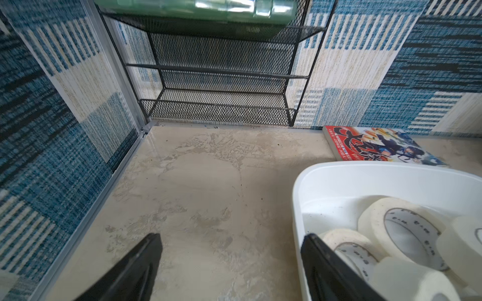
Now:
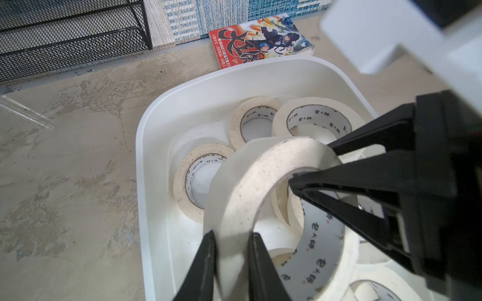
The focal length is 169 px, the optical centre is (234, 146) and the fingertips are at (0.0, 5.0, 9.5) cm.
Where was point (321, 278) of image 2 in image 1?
out of view
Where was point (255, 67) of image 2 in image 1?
[399, 168]
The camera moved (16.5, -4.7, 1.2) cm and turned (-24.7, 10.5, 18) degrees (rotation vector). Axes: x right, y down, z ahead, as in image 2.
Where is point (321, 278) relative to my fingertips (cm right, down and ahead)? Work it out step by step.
Same point in image 1: out of view, so can't triangulate
Depth ~ 11.0 cm
Right of the camera ~ 5.8 cm
Down from the camera ~ 8.1 cm
From the fingertips = (right, down, depth) - fingertips = (5.8, 8.1, 11.0) - (0.0, 5.0, 9.5) = (5.8, 3.1, 1.5) cm
Between the fingers? no
